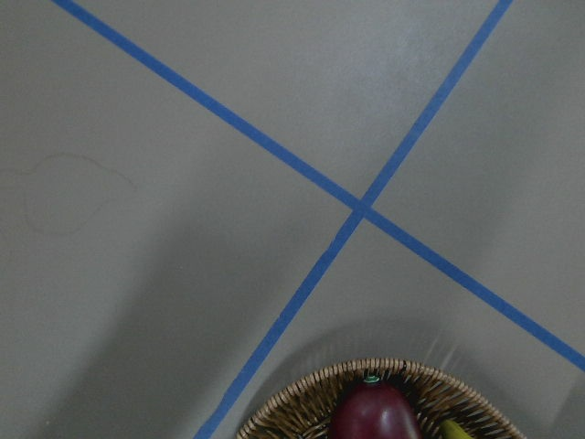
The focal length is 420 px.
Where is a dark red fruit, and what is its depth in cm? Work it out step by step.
Location: (375, 411)
Edge pixels: (335, 407), (410, 407)
Apparent size = 410 - 335 = 75 px
Actual size: about 5.0 cm
Distance = focal length * actual size / apparent size = 420 * 5.0 / 75 = 28.0 cm
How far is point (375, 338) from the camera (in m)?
0.33
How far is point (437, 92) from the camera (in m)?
0.35
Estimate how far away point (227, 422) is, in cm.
32.0
